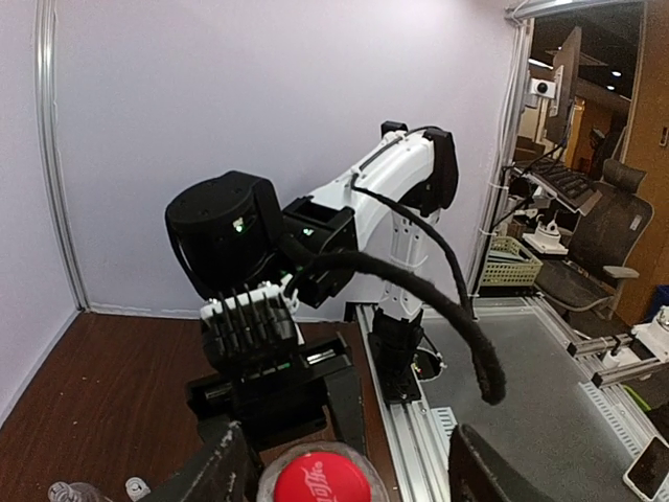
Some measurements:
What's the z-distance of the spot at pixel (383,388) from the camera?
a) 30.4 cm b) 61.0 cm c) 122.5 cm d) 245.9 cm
b
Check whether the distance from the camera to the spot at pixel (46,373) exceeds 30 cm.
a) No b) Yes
b
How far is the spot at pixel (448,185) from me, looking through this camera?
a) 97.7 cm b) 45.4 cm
b
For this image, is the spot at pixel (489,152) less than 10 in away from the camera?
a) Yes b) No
b
